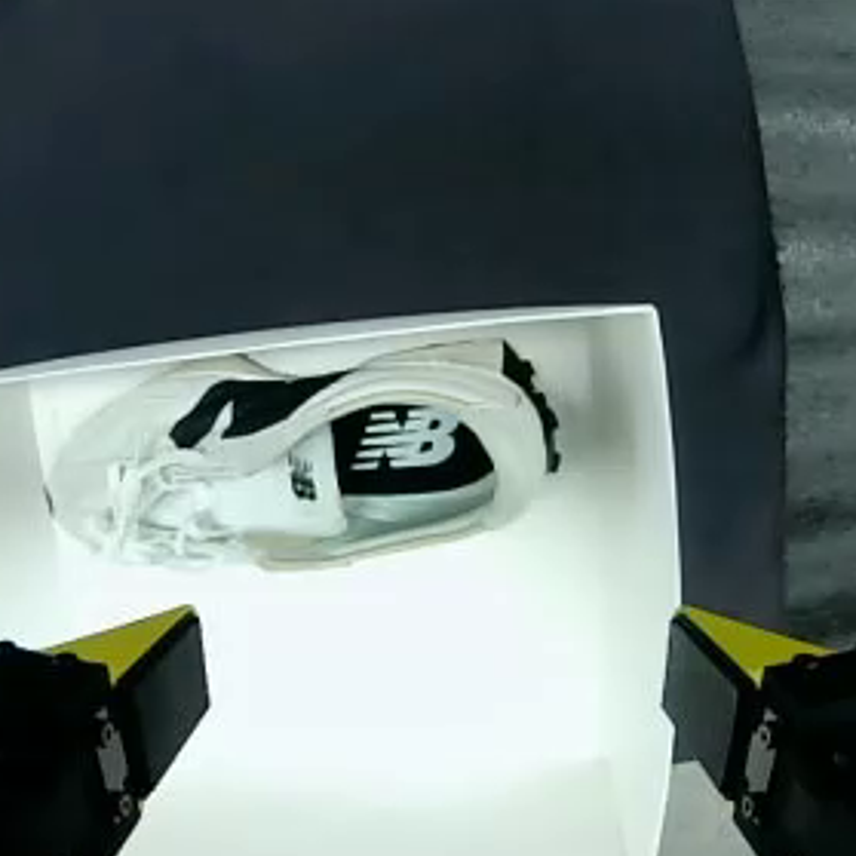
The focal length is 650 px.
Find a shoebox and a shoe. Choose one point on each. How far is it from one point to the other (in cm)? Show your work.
Shoebox: pixel (428, 744), depth: about 37.9 cm
Shoe: pixel (231, 458), depth: about 29.2 cm
Offset across the image: about 22.3 cm
Depth offset = 37.9 - 29.2 = 8.7 cm
Distance = sqrt(offset across the image^2 + depth offset^2) = sqrt(22.3^2 + 8.7^2) = 23.9 cm
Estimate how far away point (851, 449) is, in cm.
34.4
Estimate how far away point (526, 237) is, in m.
0.348
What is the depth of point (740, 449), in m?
0.349
